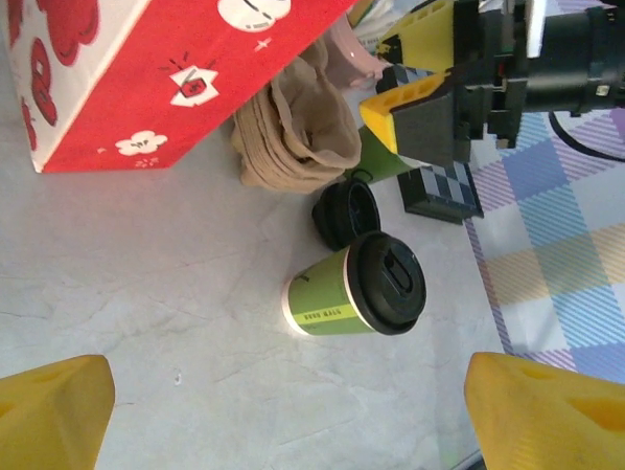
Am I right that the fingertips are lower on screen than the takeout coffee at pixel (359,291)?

Yes.

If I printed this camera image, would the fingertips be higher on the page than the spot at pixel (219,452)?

Yes.

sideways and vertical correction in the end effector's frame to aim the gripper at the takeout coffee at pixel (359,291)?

5.8 cm right; 11.9 cm down.

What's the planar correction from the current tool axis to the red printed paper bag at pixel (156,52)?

6.6 cm left; 5.7 cm up.

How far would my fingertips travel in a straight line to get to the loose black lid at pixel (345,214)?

35.5 cm.

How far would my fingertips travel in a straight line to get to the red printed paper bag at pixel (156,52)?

18.1 cm.

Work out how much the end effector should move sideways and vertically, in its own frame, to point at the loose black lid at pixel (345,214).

6.5 cm right; 11.5 cm down.

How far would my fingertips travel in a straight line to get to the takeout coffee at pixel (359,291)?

23.7 cm.

